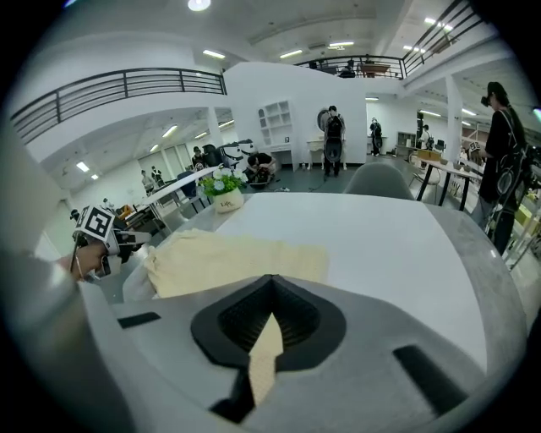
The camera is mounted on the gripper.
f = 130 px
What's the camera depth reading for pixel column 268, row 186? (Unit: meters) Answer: Approximately 2.78 metres
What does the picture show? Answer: A fisheye view from a gripper over a white table with a pale yellow cloth and a potted plant, in a large bright room where several people are standing or working.
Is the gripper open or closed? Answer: It looks closed, or nearly so
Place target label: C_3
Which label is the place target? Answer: The place target is labelled C_3.
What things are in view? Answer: Table, pale yellow cloth, potted plant, chair, people, shelves, railings, ceiling lights, another gripper-like device with a square marker
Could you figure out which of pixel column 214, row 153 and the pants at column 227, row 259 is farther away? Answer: Pixel column 214, row 153
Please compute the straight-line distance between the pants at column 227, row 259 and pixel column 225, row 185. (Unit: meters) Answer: Approximately 0.27 metres
